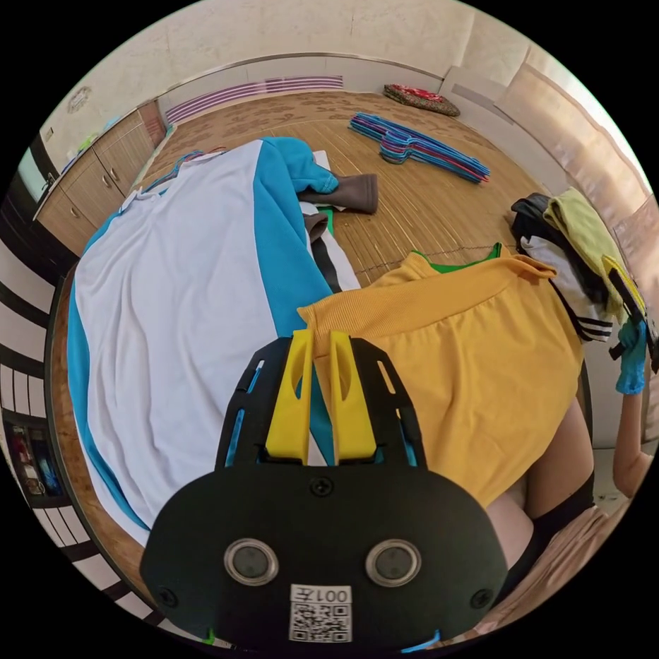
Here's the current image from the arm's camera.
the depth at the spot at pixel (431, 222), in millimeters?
310 mm.

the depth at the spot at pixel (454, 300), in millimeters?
226 mm.

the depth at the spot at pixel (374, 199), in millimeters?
286 mm.

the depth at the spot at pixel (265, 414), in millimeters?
71 mm.

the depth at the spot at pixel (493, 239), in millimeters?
318 mm.

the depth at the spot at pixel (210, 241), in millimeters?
202 mm.

